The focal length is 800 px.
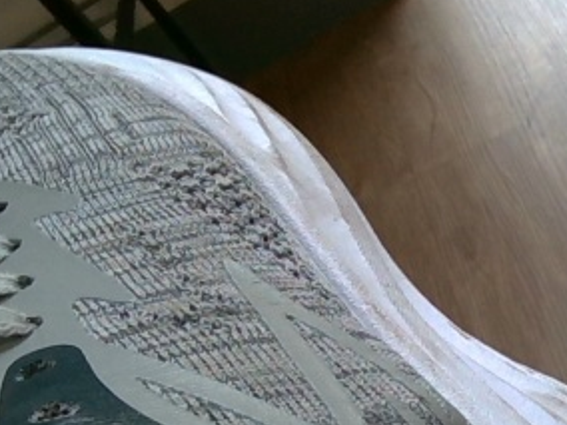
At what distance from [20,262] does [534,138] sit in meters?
0.671

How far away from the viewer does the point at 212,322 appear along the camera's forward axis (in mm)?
109

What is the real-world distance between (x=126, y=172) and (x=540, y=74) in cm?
71.3

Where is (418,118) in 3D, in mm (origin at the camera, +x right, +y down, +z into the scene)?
(143, -98, 847)

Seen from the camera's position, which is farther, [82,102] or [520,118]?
[520,118]

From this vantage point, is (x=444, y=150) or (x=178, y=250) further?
(x=444, y=150)

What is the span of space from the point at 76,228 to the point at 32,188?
0.021 metres

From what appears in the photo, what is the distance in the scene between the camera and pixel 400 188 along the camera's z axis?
0.788 m

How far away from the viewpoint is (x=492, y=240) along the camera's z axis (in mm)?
682

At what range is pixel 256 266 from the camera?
0.430ft

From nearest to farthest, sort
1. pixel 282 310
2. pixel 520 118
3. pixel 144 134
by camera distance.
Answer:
pixel 282 310 < pixel 144 134 < pixel 520 118

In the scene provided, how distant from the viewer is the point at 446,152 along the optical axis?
2.582 ft

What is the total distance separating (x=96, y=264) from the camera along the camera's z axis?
125mm

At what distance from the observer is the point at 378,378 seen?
0.323ft

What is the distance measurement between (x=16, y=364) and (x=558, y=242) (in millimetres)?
602

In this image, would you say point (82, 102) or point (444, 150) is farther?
point (444, 150)

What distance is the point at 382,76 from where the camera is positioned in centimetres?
93.6

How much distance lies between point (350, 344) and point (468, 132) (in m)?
0.710

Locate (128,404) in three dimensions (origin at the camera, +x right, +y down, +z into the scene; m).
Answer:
(-0.017, 0.022, 0.091)

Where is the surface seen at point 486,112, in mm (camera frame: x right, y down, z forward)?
(203, -100, 795)

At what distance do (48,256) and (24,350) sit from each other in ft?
0.085

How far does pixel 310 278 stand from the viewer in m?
0.134

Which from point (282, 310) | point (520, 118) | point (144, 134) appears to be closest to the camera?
point (282, 310)
